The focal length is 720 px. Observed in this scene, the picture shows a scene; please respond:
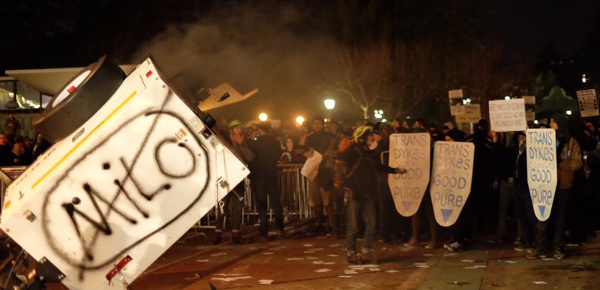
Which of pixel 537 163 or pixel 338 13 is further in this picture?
pixel 338 13

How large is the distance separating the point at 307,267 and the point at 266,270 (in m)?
0.54

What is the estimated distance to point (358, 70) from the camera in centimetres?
4294

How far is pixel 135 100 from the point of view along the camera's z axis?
4.88 m

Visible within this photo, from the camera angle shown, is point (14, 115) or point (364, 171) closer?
point (364, 171)

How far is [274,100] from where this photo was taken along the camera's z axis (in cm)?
2966

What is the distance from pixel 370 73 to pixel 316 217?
30.0m

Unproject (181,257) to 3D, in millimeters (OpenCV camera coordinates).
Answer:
(-1771, 1676, 10680)

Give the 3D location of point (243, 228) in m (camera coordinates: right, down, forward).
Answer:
(-1.10, 1.63, 13.89)

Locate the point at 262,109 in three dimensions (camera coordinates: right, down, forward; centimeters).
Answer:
(-146, -141, 2816)

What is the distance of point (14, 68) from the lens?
94.0 feet

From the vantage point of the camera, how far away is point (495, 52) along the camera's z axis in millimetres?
48375

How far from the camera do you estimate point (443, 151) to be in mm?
10805

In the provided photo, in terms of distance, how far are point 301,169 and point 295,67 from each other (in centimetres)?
1057

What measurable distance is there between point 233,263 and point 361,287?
259 cm

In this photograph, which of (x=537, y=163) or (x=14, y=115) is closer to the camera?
(x=537, y=163)

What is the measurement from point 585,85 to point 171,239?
10.7 metres

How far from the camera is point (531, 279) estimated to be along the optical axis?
8.17m

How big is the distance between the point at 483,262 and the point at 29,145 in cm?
1001

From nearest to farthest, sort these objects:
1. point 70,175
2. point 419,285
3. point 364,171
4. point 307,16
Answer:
point 70,175 < point 419,285 < point 364,171 < point 307,16

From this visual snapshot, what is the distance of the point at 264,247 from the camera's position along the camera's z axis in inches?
456

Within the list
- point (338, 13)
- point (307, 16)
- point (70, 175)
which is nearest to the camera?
point (70, 175)

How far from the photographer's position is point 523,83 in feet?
156
